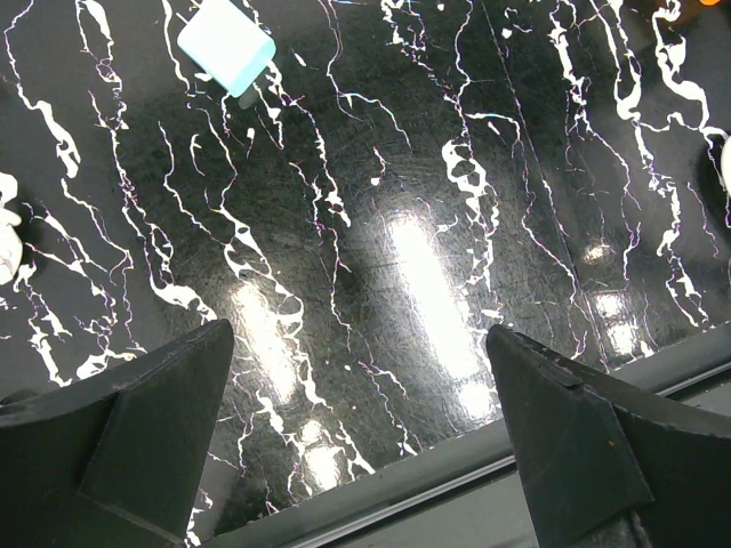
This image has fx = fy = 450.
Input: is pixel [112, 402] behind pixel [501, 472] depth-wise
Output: No
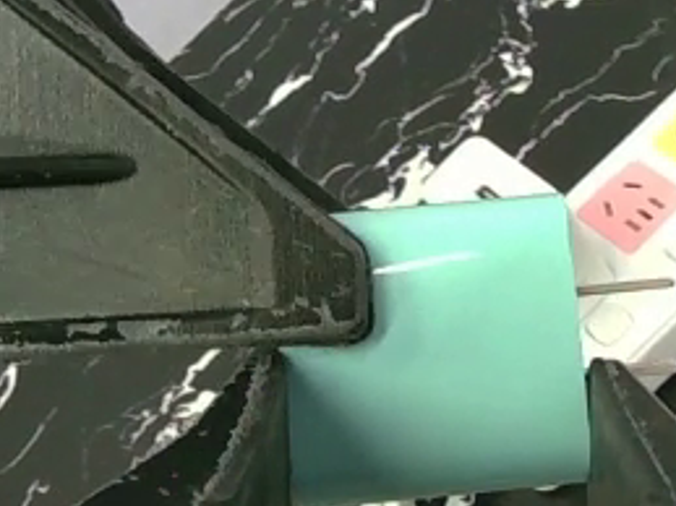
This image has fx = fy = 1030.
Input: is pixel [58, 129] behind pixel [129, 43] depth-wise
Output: No
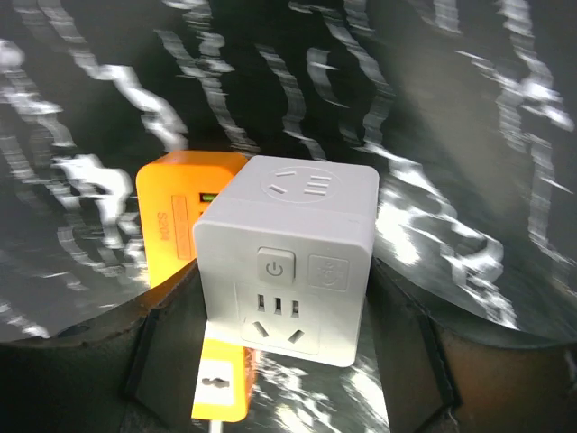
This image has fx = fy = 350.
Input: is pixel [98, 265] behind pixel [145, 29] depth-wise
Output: Yes
